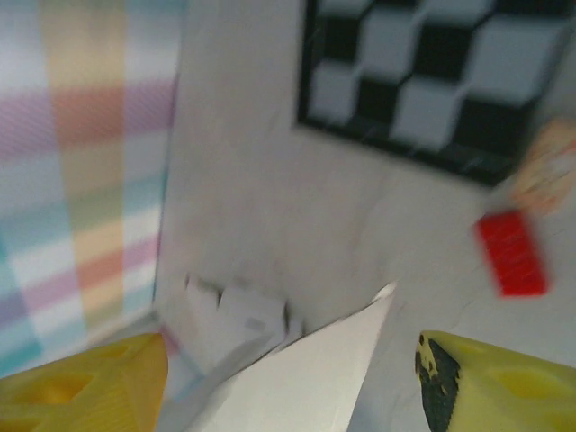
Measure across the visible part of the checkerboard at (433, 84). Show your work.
Real span ≈ 17.7 cm
Opposite edges: (302, 75), (542, 93)
Span in pixels = √((542 − 302)² + (93 − 75)²) = 241 px
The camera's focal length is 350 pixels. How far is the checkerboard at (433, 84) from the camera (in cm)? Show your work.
Distance from the camera = focal length × real span ÷ span in pixels = 350 × 17.7 ÷ 241 = 25.7 cm
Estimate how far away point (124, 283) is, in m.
0.783
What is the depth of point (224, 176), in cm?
50.8
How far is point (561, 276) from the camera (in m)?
0.261
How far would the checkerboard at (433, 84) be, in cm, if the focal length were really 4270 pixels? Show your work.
Distance from the camera = focal length × real span ÷ span in pixels = 4270 × 17.7 ÷ 241 = 313.6 cm
